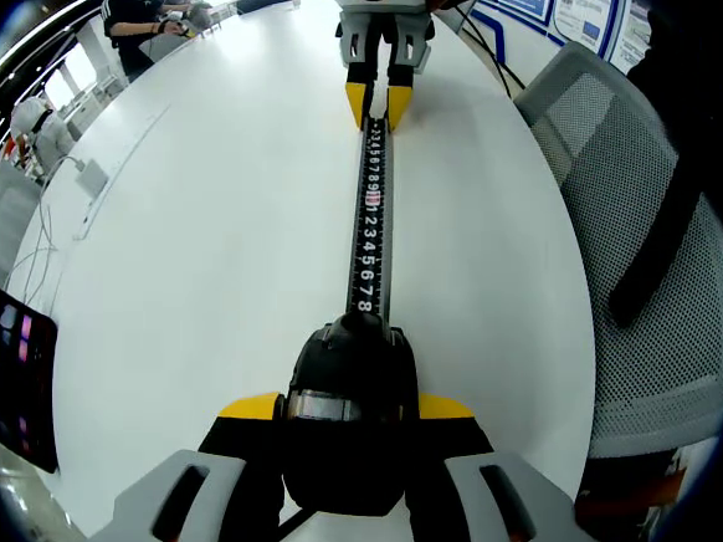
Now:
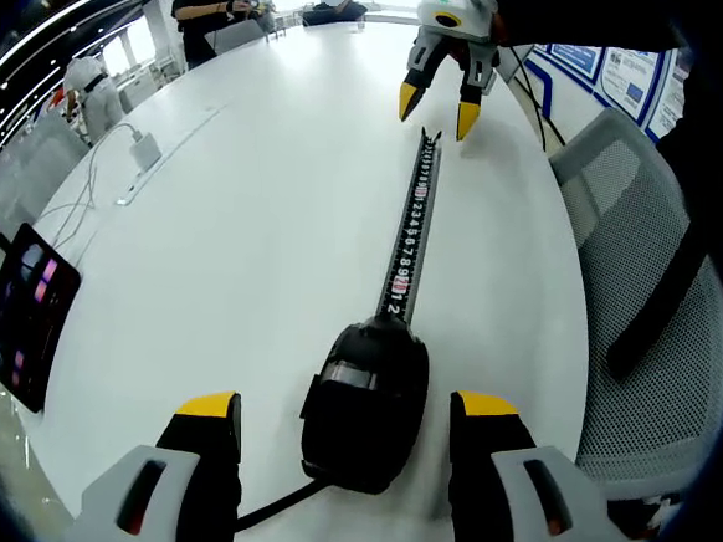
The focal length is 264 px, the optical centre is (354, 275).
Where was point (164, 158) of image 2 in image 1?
[112, 180]
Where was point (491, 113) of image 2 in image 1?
[444, 71]
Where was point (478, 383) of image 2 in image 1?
[472, 362]
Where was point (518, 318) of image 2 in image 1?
[504, 285]
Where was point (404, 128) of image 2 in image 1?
hidden
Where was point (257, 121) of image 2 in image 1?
[199, 121]
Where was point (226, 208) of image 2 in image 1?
[177, 220]
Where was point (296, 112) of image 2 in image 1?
[237, 103]
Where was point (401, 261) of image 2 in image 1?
[367, 244]
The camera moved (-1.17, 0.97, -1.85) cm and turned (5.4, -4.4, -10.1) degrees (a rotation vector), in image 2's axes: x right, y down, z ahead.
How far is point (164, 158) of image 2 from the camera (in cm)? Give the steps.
In image 1: (112, 180)
Lens distortion: too large to triangulate
Depth by eye ≈ 32.3 cm
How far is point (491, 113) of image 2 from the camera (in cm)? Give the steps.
In image 1: (444, 71)
Lens distortion: too large to triangulate
Depth by eye ≈ 36.2 cm
